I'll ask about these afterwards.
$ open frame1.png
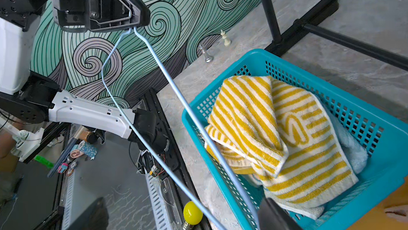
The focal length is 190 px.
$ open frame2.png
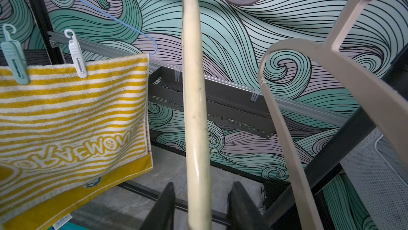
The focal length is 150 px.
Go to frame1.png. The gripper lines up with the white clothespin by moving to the right.
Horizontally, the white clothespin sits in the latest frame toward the left.
